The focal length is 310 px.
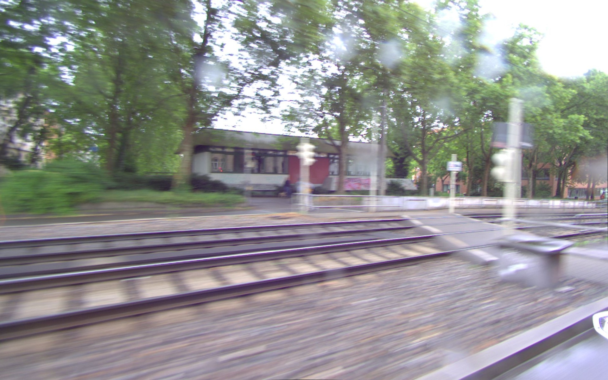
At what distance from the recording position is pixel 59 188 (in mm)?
11936

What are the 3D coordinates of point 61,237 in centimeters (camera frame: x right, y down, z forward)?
(-528, 94, 671)

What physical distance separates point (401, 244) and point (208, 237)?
477 centimetres

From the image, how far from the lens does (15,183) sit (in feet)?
37.3

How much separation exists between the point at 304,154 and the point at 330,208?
2.93 metres

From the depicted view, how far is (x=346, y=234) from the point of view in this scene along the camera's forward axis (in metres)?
8.44

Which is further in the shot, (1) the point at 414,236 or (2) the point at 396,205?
(2) the point at 396,205

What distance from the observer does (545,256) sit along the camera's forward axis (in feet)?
15.2

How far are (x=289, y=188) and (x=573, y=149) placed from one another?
1614 inches

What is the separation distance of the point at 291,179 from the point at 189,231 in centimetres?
2165

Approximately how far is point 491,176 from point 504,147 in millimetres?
44290

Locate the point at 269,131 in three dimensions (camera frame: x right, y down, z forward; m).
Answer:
(-3.31, -5.29, 28.10)

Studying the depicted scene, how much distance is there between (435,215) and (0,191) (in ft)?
55.3

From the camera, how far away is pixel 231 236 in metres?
6.91

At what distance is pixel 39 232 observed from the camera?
6.72 metres

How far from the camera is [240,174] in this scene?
2700 cm

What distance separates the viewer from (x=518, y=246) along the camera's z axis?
478cm

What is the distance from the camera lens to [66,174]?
40.3 ft

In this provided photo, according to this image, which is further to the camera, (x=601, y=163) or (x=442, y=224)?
(x=601, y=163)

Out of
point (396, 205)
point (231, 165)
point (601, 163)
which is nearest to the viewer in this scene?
point (396, 205)

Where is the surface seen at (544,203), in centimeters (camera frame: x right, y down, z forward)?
(2137, 97, 2800)

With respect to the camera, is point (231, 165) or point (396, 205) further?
point (231, 165)

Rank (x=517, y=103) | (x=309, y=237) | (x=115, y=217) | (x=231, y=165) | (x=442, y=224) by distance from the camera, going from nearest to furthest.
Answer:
1. (x=517, y=103)
2. (x=309, y=237)
3. (x=115, y=217)
4. (x=442, y=224)
5. (x=231, y=165)
